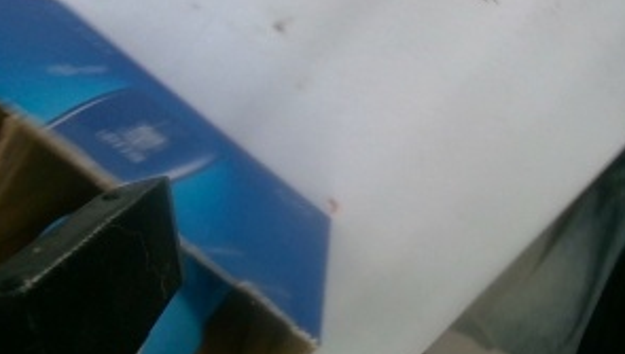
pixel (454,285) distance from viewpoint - 0.370 m.
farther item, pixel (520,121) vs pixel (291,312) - Pixel (520,121).
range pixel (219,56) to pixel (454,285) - 0.255 m.
